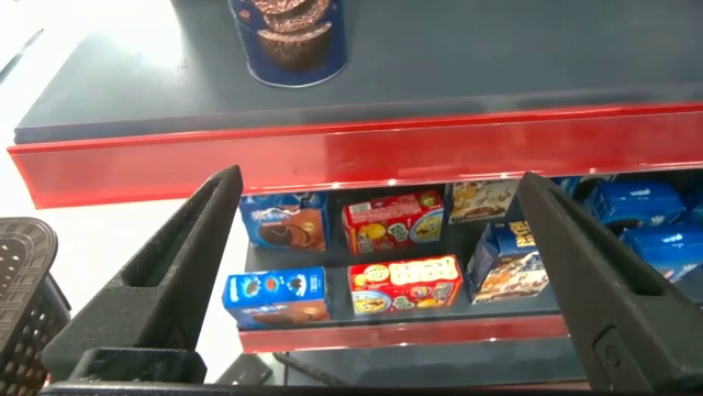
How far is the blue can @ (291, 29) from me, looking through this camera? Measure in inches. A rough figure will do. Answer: Approx. 8 inches.
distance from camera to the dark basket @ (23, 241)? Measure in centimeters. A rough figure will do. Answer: Approx. 24 centimeters.
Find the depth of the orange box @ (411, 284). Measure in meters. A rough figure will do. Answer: Approx. 0.49 meters.
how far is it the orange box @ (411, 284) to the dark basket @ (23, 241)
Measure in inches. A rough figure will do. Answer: Approx. 16 inches.
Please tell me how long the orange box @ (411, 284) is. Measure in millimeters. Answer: Approx. 150 millimeters.
